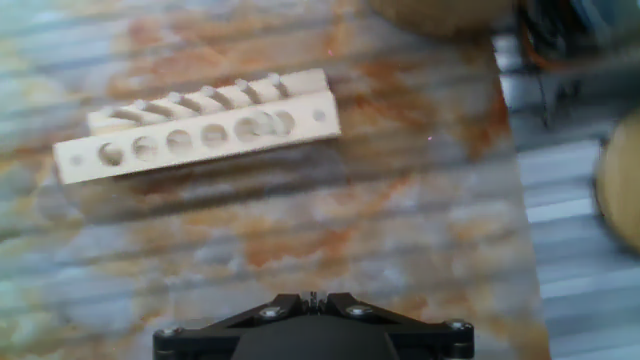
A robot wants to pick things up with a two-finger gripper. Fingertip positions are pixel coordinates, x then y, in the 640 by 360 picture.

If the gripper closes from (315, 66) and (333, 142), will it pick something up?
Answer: No

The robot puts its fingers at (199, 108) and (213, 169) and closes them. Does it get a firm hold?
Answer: Yes

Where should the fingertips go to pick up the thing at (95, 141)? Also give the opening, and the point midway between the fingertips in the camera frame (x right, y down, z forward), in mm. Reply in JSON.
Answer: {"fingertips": [[200, 107], [213, 170]], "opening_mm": 58, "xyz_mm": [-105, -33, 410]}

